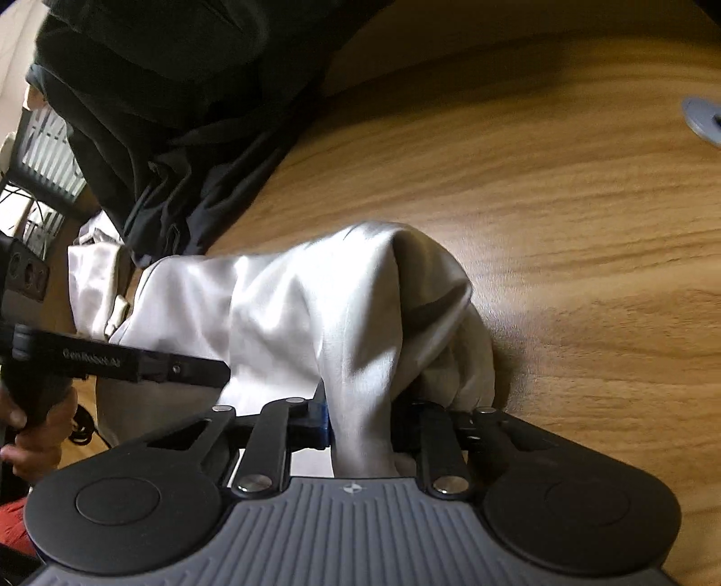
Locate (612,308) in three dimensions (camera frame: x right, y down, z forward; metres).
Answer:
(0.134, 0.002, 0.135)

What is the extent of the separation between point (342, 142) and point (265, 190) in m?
0.095

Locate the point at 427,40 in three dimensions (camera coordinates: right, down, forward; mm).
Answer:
(74, -258, 248)

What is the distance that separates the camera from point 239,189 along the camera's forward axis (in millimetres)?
322

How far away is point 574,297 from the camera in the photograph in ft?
0.482

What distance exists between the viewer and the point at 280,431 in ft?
0.243

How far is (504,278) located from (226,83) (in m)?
0.299

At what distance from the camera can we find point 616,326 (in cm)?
13.3

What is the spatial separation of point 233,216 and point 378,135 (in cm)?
17.0

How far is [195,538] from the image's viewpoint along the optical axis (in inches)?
1.44

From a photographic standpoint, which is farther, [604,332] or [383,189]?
[383,189]

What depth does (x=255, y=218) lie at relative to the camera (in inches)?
12.58

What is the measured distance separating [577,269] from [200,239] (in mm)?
332

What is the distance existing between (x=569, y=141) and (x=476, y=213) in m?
0.090

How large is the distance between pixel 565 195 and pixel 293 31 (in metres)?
0.240

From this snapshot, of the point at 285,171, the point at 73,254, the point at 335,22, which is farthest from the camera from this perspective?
the point at 73,254

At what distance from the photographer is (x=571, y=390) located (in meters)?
0.138

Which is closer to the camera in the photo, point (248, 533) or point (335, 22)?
point (248, 533)

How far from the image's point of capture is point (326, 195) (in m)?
0.274

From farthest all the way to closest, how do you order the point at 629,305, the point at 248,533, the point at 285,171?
the point at 285,171, the point at 629,305, the point at 248,533

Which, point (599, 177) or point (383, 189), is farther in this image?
point (383, 189)

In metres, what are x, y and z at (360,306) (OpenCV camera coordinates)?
(0.002, 0.000, 0.085)

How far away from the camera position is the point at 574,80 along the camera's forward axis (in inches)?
7.13
